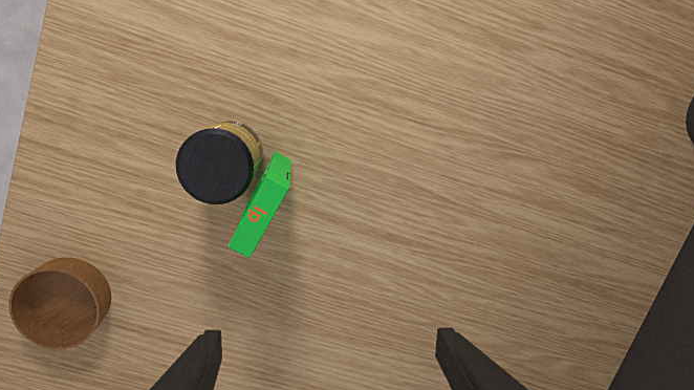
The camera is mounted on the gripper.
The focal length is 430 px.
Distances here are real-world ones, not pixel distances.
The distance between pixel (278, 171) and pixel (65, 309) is 33 centimetres.
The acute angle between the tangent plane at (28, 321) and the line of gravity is 2°.
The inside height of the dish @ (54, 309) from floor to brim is 3 centimetres.
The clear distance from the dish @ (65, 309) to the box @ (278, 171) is 19 centimetres.
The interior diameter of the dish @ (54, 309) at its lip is 9 centimetres.
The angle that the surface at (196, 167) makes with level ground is 0°.
